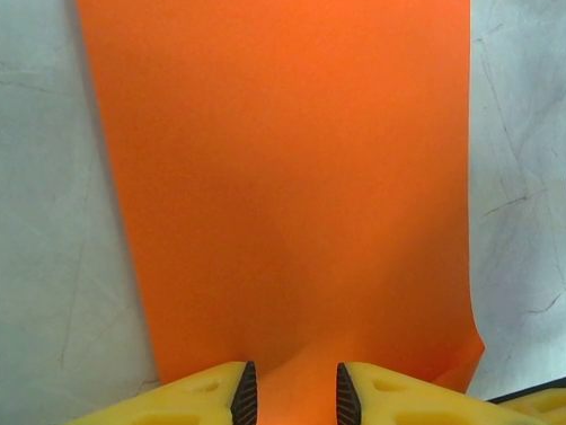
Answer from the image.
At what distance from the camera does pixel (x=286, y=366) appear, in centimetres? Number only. 10.2
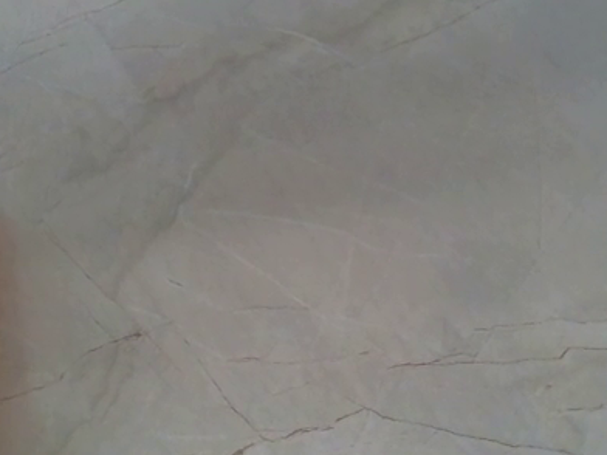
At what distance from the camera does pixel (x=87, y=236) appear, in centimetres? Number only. 21.9
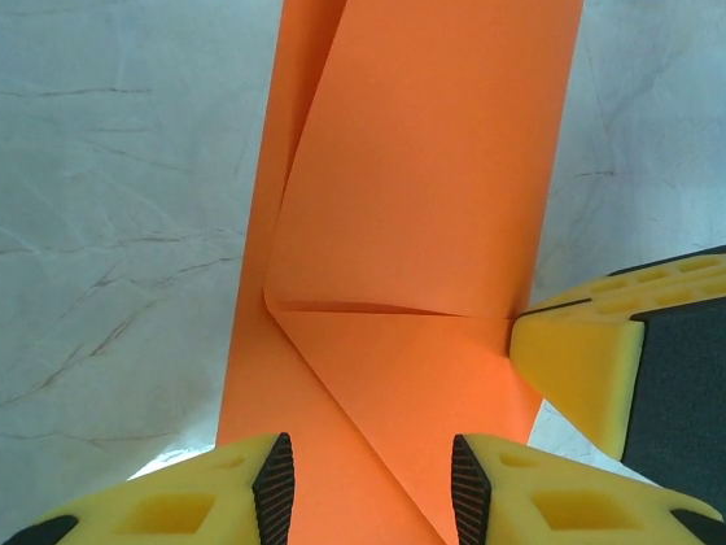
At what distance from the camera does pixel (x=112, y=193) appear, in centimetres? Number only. 8.8
